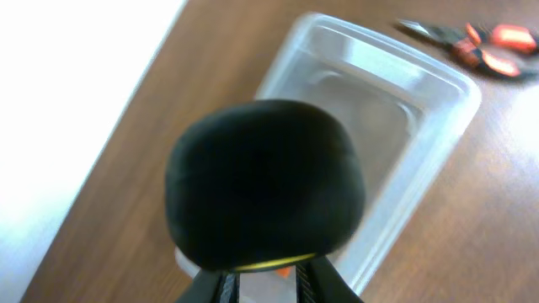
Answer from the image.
Is the gripper more to the left than the container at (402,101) is?
yes
